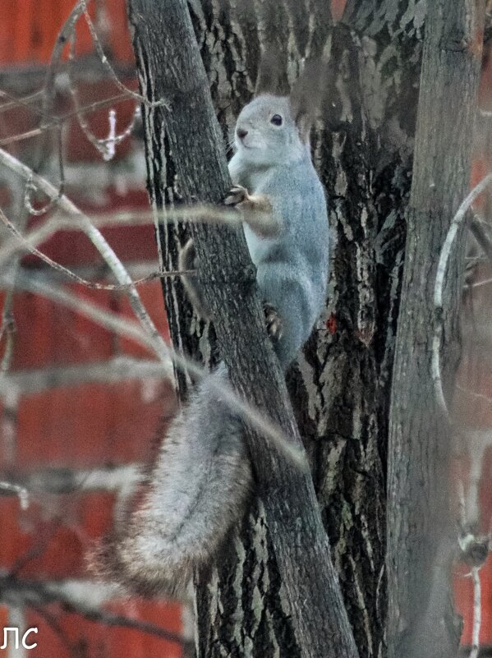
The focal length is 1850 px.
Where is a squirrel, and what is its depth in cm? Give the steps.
Position in the image: (289, 306)
Endpoints: (158, 590), (305, 85)
Apparent span = sqrt((305 - 158)^2 + (590 - 85)^2) = 526 px
Real span ≈ 38.0 cm
Depth = focal length * real span / apparent span = 1850 * 38.0 / 526 = 133.7 cm
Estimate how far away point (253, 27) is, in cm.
139.8
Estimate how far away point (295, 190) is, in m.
1.419
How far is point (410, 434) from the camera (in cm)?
116.9
